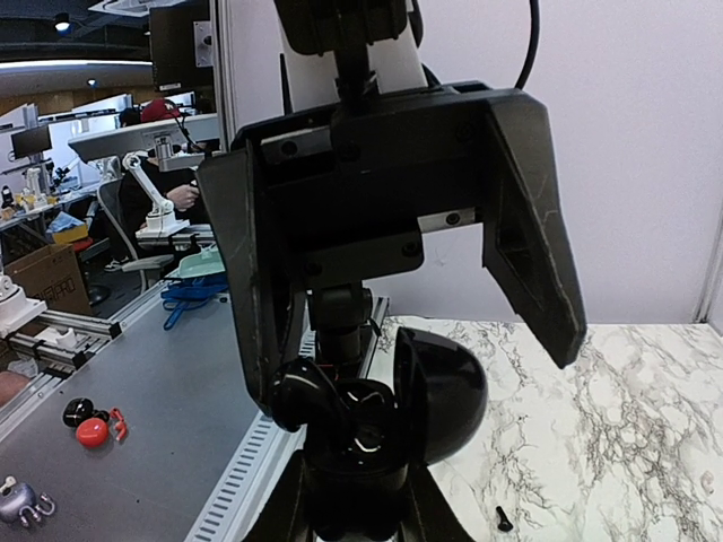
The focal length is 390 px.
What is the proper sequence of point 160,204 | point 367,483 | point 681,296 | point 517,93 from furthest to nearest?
point 160,204 → point 681,296 → point 517,93 → point 367,483

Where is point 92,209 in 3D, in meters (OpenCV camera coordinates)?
(-2.347, -0.534, 2.960)

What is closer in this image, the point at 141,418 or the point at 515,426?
the point at 515,426

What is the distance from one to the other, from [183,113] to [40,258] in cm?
209.2

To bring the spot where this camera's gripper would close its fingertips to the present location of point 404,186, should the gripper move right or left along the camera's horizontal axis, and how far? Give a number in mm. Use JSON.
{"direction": "right", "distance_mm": 19}

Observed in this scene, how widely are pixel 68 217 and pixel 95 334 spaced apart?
261.2 centimetres

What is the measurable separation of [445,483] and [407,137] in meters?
0.38

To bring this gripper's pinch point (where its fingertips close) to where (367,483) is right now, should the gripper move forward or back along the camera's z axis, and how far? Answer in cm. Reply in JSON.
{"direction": "back", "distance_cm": 3.2}

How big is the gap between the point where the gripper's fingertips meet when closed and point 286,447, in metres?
0.38

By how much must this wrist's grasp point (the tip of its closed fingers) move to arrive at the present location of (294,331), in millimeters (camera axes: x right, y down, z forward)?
(-19, -32, 28)

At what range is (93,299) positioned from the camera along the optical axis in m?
2.57

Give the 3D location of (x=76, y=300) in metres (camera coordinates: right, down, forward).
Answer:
(-1.913, 0.225, 2.235)

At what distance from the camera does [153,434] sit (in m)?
0.44

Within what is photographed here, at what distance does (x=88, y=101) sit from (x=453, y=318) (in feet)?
16.72

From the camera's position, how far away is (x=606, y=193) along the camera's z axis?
1.981 feet

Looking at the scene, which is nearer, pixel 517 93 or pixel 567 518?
pixel 517 93

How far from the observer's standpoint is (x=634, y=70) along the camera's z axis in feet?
1.67

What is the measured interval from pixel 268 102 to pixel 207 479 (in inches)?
24.48

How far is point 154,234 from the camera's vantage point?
1.22 metres

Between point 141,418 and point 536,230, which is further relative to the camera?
point 141,418

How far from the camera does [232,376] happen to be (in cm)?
56.5

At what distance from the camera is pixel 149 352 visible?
625 mm

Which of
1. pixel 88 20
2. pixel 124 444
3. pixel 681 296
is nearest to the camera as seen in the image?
pixel 124 444

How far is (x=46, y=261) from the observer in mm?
2006

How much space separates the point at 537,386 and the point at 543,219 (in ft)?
1.64

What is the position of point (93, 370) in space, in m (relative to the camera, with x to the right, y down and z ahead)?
(-0.455, 0.180, 0.566)

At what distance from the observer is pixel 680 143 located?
0.53 meters
